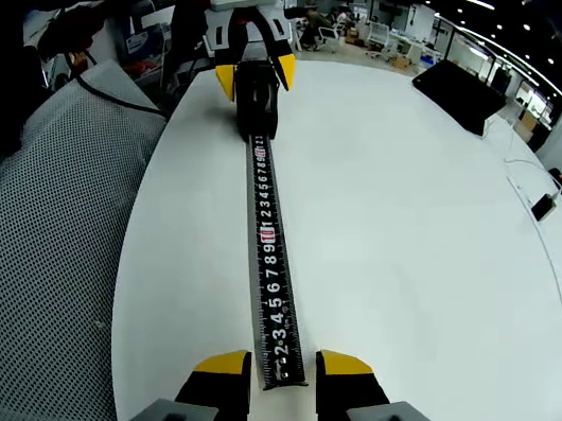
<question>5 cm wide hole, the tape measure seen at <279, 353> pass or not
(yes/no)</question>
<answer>yes</answer>
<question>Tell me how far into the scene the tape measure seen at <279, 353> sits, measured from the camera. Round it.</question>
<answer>Roughly 12 cm from the viewpoint.</answer>
